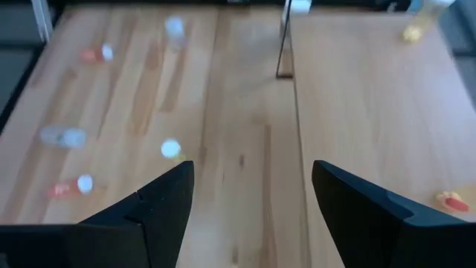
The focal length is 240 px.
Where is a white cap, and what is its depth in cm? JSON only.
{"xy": [171, 148], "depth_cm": 41.4}
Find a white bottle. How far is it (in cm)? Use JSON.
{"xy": [427, 17], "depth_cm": 27.6}
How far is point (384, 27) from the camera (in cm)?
31.7
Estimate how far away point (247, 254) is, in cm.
34.4
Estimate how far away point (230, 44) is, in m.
0.506
